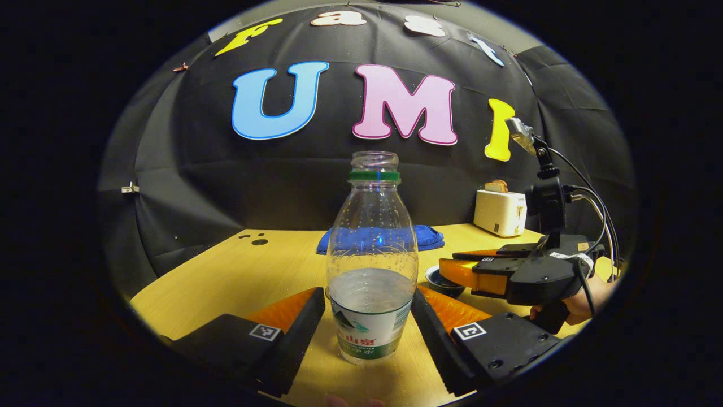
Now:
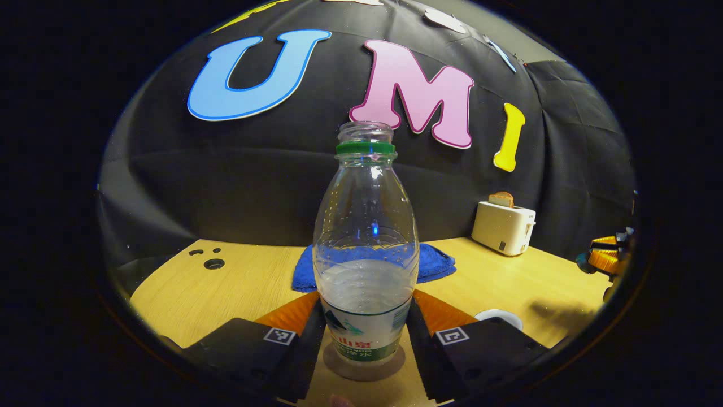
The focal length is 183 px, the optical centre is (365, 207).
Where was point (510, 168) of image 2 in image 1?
[505, 158]
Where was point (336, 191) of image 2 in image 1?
moved
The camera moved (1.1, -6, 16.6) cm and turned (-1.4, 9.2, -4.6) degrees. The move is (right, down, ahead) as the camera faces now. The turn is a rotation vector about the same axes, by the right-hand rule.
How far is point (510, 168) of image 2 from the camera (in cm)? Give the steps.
Match in image 1: (505, 158)
Lens distortion: too large to triangulate
Depth ≈ 51.4 cm
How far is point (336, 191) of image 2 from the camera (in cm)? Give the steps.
Match in image 1: it moved, so can't triangulate
Depth ≈ 9.0 cm
